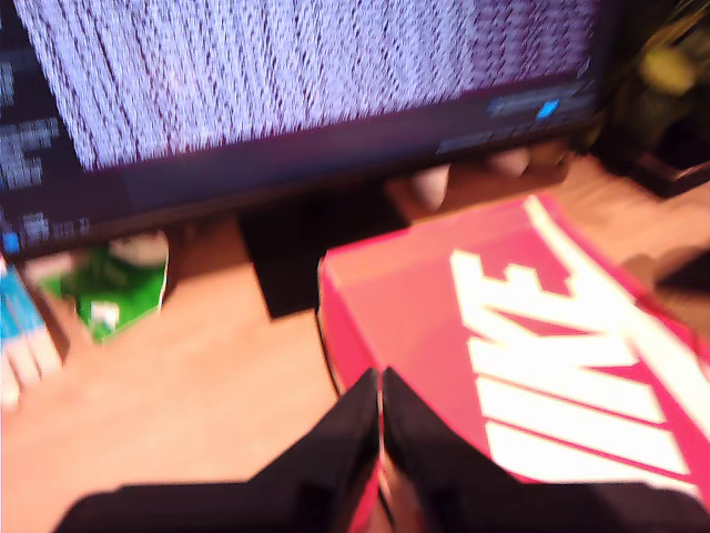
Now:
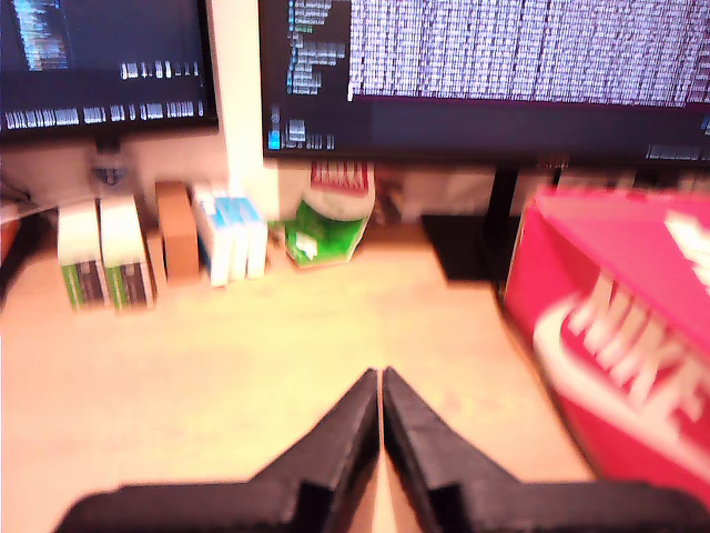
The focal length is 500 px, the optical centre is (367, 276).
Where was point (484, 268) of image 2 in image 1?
[305, 287]
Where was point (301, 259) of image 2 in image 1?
[102, 334]
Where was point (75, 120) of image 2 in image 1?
out of view
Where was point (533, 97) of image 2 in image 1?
[307, 124]
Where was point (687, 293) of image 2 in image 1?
[458, 399]
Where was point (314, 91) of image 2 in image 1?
[37, 180]
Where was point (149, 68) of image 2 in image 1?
out of view
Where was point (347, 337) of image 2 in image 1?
[169, 437]
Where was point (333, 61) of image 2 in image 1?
[47, 139]
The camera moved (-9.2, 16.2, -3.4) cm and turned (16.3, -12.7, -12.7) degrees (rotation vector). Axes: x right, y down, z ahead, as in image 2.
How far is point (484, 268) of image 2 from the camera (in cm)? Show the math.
Match in image 1: (305, 287)
Lens distortion: small
With the camera's turn undone = (305, 287) rotated by (-16.3, 12.7, 12.7) degrees = (399, 431)
Parallax in y = 431 - 268 = 163 px
Pixels from centre = 431 - 276 = 155 px
Depth = (focal length * move down - pixels from centre * move ahead) / parallax = (500 * 16.2 - 155 * (-3.4)) / 163 = (8100 - (-527)) / 163 = 8627 / 163 = 52.9 cm
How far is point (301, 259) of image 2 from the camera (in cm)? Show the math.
Match in image 1: (102, 334)
Lens distortion: small
With the camera's turn undone = (102, 334) rotated by (-16.3, 12.7, 12.7) degrees = (199, 426)
Parallax in y = 426 - 259 = 167 px
Pixels from centre = 426 - 276 = 150 px
Depth = (focal length * move down - pixels from centre * move ahead) / parallax = (500 * 16.2 - 150 * (-3.4)) / 167 = (8100 - (-510)) / 167 = 8610 / 167 = 51.6 cm
